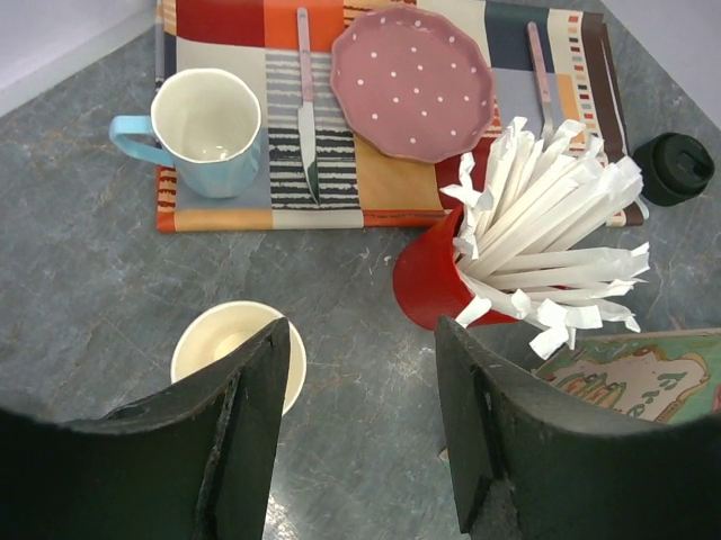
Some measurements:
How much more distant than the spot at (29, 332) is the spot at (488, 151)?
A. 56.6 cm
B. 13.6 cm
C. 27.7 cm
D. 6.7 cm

B. 13.6 cm

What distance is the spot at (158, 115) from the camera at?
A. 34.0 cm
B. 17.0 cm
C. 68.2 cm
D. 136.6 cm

A. 34.0 cm

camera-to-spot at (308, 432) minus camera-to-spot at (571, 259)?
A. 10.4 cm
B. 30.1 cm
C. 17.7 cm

A. 10.4 cm

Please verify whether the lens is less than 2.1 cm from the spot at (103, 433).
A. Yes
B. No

B. No

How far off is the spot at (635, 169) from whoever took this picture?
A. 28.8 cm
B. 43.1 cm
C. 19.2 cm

A. 28.8 cm

